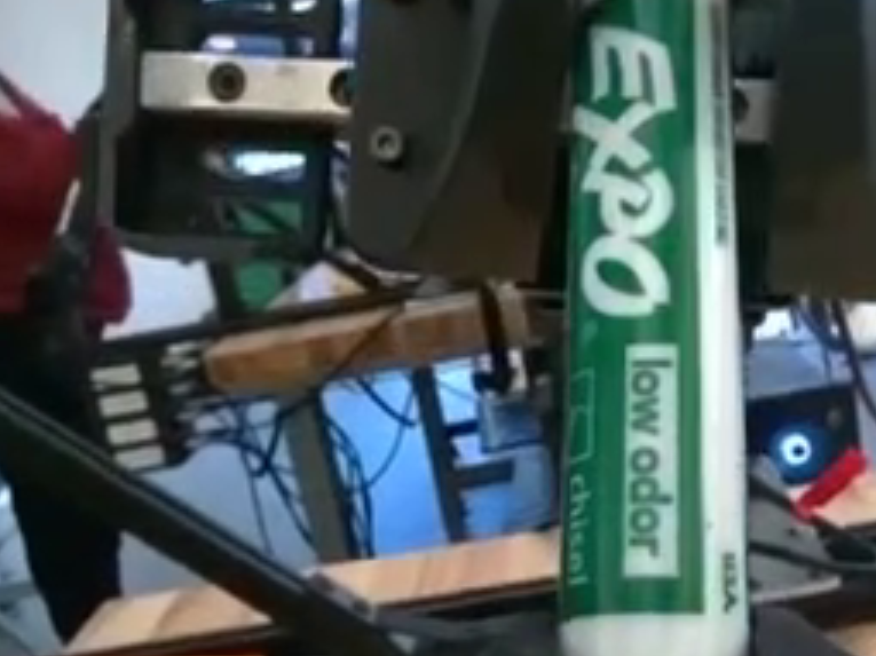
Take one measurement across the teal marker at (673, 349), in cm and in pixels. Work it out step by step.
Actual span ≈ 1.6 cm
Opposite edges: (572, 352), (741, 348)
Span in pixels = √((741 − 572)² + (352 − 348)²) = 169 px
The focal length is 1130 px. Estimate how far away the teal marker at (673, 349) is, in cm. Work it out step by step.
Depth = focal length × actual span / span in pixels = 1130 × 1.6 / 169 = 10.7 cm
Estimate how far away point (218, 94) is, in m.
0.179
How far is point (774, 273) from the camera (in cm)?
15.0
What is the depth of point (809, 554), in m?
0.557
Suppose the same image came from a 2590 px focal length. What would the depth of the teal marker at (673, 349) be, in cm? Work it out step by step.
Depth = focal length × actual span / span in pixels = 2590 × 1.6 / 169 = 24.5 cm
